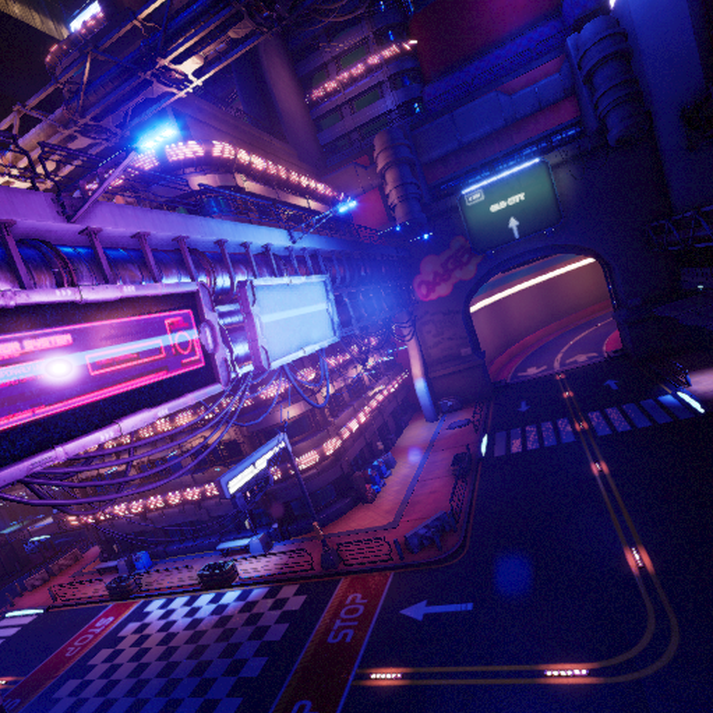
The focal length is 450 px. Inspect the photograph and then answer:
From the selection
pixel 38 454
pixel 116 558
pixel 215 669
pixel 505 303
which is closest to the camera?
pixel 38 454

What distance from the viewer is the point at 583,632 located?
13200 millimetres

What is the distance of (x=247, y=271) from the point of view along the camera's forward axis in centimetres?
1640

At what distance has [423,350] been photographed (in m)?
44.2

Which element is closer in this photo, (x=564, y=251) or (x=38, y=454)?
(x=38, y=454)

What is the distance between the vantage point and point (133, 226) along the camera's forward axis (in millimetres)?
11534

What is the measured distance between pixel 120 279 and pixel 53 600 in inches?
1190

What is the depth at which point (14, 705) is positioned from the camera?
19.6 metres

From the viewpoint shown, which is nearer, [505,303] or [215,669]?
[215,669]

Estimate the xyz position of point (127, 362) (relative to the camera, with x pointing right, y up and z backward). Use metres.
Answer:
(-5.10, -0.16, -9.99)

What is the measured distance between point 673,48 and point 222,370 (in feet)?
128

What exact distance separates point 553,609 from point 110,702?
58.9 feet

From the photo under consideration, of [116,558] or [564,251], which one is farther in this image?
[564,251]

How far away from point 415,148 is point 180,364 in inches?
1469

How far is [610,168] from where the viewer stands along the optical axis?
36.6 metres

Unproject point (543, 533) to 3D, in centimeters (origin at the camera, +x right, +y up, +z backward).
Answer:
(813, -774, -1887)

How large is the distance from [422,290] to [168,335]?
112 ft

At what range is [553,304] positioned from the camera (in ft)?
221

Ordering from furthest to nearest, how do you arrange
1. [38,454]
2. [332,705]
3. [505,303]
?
[505,303] → [332,705] → [38,454]

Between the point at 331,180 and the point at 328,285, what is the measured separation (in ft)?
92.2

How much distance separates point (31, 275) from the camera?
9049 mm

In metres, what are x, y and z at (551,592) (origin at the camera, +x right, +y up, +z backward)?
(6.96, -8.43, -15.32)

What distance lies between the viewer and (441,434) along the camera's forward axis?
36.6 meters
